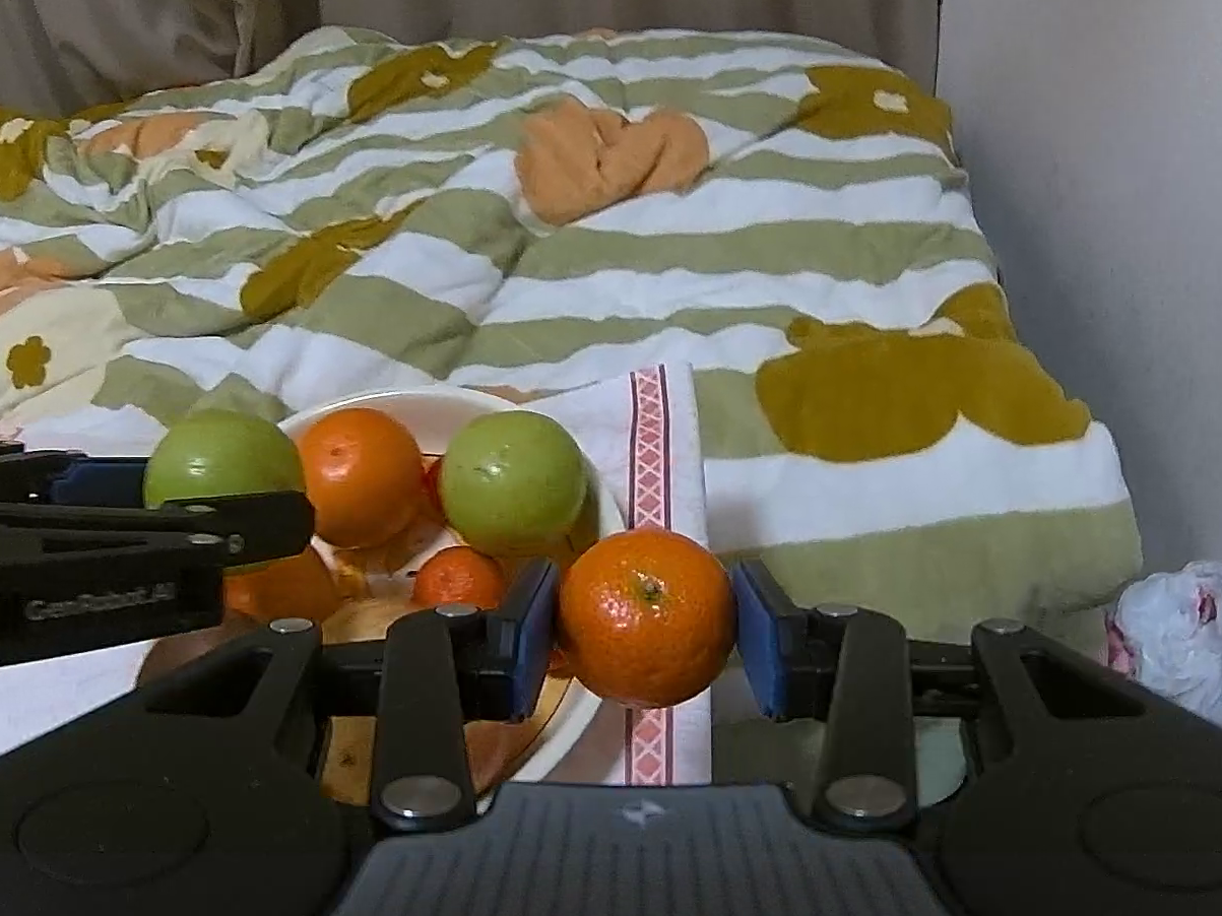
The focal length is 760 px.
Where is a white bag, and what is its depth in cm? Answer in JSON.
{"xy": [1188, 631], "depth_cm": 49.8}
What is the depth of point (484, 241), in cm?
73.2
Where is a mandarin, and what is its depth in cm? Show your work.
Location: (647, 617)
Edges: (559, 618), (735, 618)
Apparent size = 735 − 559 = 176 px
Real size ≈ 3.1 cm
Depth = focal length × real size ÷ apparent size = 760 × 3.1 ÷ 176 = 13.4 cm
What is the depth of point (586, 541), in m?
0.282
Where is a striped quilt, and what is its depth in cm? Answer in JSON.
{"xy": [426, 259], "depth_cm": 69.2}
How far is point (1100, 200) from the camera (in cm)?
71.1
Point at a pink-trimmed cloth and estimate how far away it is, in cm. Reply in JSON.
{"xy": [660, 432], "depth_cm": 35.3}
